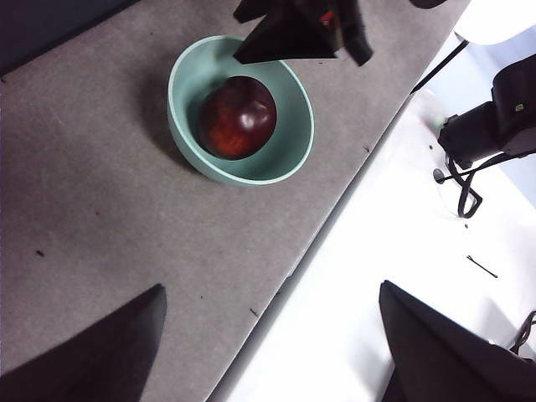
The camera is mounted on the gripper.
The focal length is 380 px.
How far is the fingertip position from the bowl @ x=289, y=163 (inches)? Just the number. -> 7.4
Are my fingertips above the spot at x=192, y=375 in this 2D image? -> yes
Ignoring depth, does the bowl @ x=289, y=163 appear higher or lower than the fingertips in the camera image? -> higher
